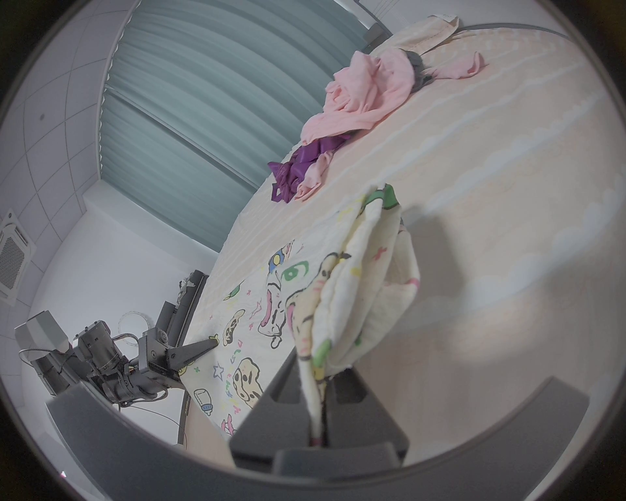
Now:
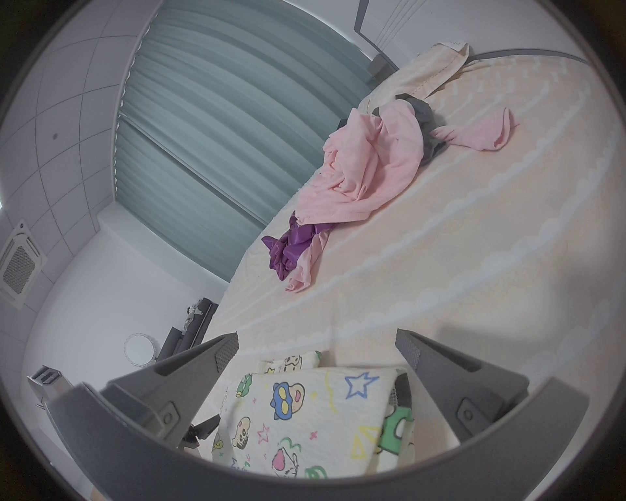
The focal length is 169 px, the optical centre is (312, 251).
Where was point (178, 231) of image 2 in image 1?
[167, 203]
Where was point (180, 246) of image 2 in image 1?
[169, 218]
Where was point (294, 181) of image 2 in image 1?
[287, 142]
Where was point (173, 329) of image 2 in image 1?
[166, 303]
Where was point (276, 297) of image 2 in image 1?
[283, 216]
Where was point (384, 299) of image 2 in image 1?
[395, 157]
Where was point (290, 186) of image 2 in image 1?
[283, 148]
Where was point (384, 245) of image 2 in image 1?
[388, 135]
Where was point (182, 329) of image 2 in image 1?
[175, 303]
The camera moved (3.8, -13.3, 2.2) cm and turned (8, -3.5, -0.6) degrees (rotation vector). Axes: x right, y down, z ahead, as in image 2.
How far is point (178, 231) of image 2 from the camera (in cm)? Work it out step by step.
Match in image 1: (167, 203)
Lens distortion: too large to triangulate
Estimated depth ≈ 200.1 cm
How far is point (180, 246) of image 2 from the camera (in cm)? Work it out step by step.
Match in image 1: (169, 218)
Lens distortion: too large to triangulate
Estimated depth ≈ 220.6 cm
